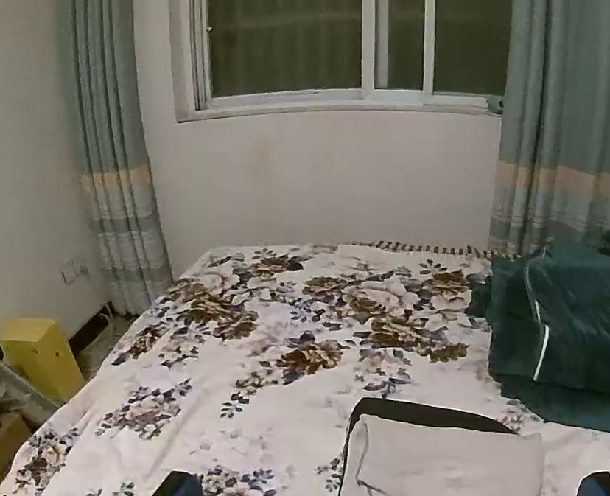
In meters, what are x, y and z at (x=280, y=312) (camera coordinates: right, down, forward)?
(-0.068, 0.174, 1.219)

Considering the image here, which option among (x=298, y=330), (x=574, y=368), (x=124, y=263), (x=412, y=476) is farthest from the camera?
(x=124, y=263)

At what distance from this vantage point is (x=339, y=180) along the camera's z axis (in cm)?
174.3

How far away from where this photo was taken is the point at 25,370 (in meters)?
1.523

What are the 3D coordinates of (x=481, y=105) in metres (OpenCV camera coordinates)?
(0.604, -0.537, 1.491)

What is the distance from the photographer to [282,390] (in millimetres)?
940

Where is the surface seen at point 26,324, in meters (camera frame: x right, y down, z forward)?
(-1.155, 0.241, 1.584)

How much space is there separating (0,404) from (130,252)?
0.920 meters

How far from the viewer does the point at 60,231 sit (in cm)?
189.5

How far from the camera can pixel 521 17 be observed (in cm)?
120.0

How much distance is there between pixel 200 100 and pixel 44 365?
124.8cm

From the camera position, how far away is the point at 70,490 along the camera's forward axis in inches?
28.33

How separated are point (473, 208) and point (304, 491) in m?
1.234

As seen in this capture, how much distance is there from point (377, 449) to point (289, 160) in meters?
1.359

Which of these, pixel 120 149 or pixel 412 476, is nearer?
pixel 412 476

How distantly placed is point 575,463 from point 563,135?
1.123 m

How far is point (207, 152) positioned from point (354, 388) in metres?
1.296

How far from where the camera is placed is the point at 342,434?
81.0cm

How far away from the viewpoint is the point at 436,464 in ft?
1.840

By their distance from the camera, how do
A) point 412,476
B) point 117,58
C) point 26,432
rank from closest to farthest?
1. point 412,476
2. point 26,432
3. point 117,58

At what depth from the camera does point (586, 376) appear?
747mm

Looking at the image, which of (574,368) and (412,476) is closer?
(412,476)
